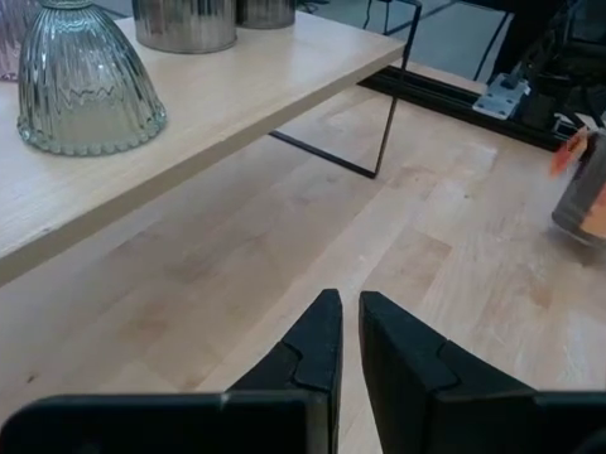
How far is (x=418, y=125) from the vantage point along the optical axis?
572 mm

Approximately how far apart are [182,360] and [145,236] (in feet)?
0.427

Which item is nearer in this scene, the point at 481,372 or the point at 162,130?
the point at 481,372

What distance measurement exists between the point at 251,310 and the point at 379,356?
23.5cm

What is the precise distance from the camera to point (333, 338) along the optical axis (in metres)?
0.077

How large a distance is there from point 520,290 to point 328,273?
16.8 cm

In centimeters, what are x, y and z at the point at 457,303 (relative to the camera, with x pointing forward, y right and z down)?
(33.4, 12.7, 6.3)

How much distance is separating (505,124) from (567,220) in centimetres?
23.7

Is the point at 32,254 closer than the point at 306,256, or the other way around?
the point at 32,254

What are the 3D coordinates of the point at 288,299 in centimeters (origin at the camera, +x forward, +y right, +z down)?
(32.1, -1.1, 5.7)

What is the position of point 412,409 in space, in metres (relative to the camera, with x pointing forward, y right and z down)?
(0.066, 0.018, 0.030)

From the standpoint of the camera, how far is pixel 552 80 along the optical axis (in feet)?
1.744

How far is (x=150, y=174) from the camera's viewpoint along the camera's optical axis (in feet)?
0.594

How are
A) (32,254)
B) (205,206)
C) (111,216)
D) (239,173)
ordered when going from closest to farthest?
1. (32,254)
2. (111,216)
3. (205,206)
4. (239,173)

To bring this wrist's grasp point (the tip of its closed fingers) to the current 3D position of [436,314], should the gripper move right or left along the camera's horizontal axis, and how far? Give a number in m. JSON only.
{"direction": "right", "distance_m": 0.095}

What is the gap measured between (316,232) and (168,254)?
132 mm

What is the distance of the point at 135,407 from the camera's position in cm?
3.6

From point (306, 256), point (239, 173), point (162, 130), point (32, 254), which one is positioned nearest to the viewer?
point (32, 254)

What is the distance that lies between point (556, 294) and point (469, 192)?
0.149 m

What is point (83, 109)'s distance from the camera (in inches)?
7.16

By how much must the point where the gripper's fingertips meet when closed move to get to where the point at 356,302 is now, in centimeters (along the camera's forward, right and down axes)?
(21.5, 3.1, 4.0)

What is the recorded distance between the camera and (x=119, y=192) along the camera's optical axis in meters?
0.170

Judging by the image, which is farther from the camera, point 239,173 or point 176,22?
point 239,173

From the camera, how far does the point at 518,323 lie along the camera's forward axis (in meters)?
0.324

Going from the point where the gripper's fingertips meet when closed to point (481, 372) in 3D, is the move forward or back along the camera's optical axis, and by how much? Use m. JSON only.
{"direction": "back", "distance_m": 0.047}

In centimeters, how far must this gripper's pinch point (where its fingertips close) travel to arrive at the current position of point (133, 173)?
12.0

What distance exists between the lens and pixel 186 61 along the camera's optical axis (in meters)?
0.285
